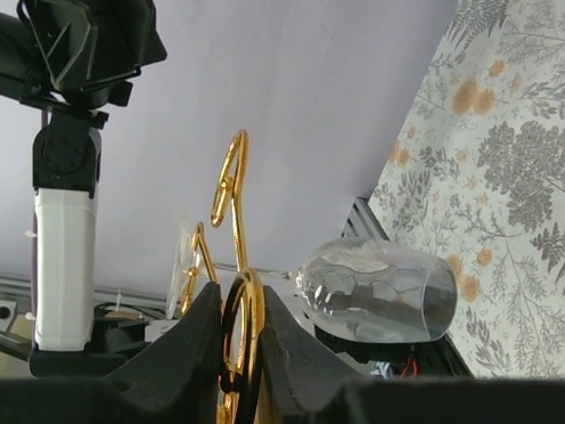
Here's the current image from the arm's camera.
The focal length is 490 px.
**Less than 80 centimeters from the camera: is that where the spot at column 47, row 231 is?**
yes

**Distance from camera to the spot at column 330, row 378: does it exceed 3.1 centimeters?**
yes

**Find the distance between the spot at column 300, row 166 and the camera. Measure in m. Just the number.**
0.842

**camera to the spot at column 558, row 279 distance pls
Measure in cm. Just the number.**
45.7

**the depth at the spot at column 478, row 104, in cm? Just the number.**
61.4

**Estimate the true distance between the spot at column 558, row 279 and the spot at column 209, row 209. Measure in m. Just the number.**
0.551

